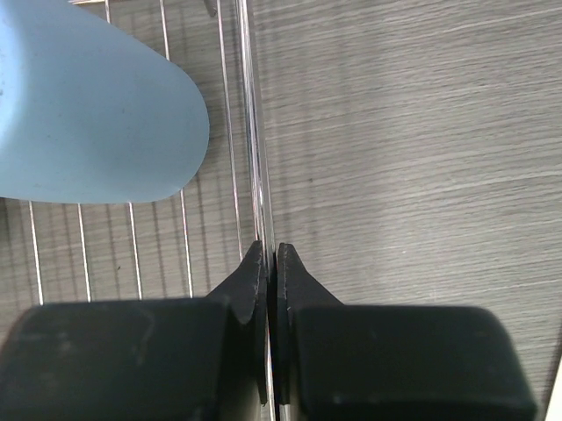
> pixel <316, 121> or the blue cup at <88, 115> nearer to camera
The blue cup at <88, 115>, I think.
> Is the distance from the camera to pixel <151, 140> greater than the distance to pixel <491, 14>?
no
> Tell me the distance from the viewpoint to pixel <27, 181>.
Around 9.9 cm.
> Please tell me the depth of pixel <359, 90> as seen from the camera.
Somewhere near 20.0 cm.
> Does pixel <149, 70> appear closer to the camera than pixel <199, 156> in this picture?
yes
